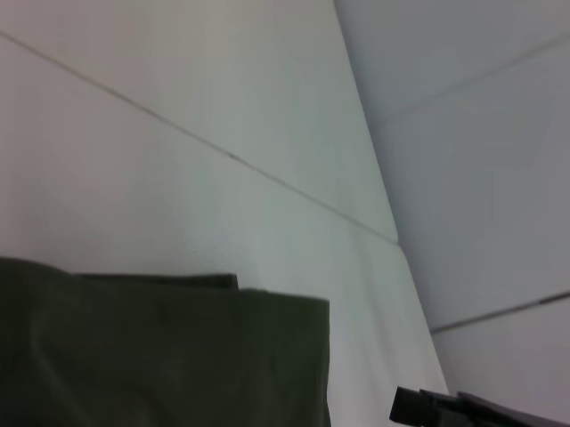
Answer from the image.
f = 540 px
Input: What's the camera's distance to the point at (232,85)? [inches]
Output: The depth is 21.2 in.
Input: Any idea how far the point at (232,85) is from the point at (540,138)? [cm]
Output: Straight line: 52.1 cm.
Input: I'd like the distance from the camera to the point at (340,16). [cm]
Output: Around 103.3 cm.
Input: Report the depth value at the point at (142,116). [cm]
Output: It's 39.2 cm away.
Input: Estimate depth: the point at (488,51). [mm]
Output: Approximately 880 mm.
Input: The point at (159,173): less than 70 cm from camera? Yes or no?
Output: Yes
